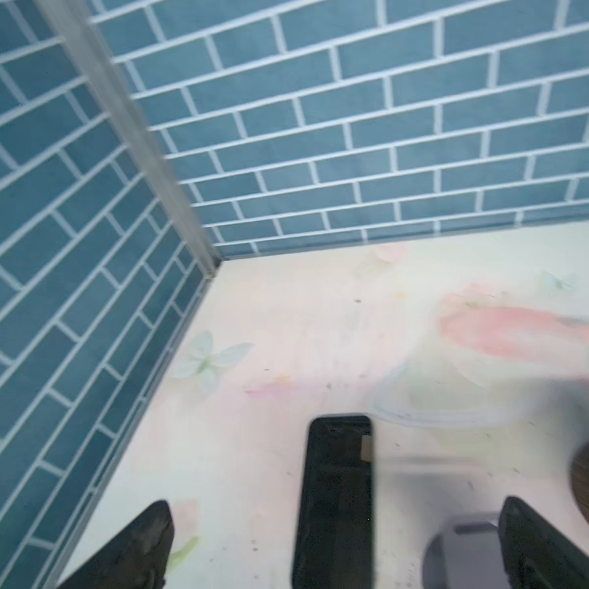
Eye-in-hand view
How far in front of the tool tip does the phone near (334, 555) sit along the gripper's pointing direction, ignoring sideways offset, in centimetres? ~11.0 centimetres.
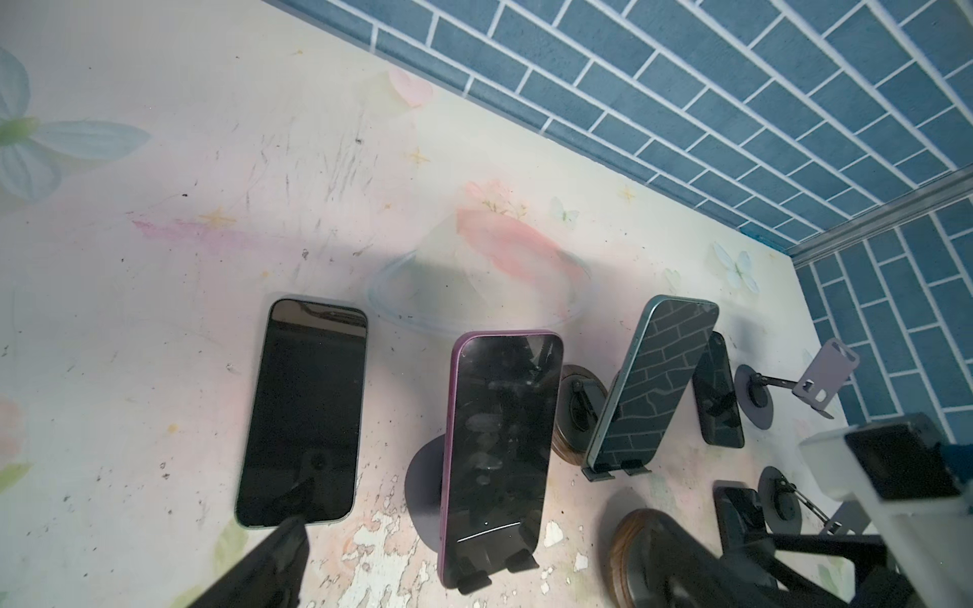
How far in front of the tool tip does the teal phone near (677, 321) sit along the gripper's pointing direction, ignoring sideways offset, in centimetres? ~16.4 centimetres.
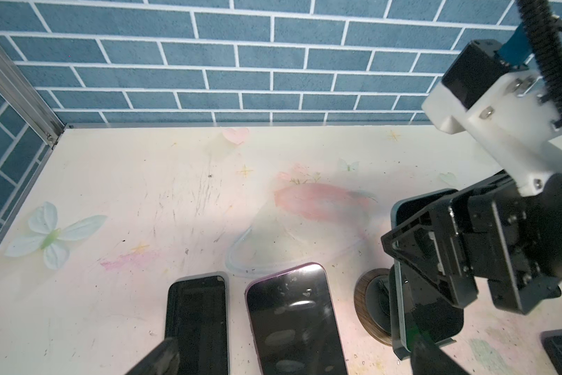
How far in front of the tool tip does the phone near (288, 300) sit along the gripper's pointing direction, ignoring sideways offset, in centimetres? ~8.3 centimetres.
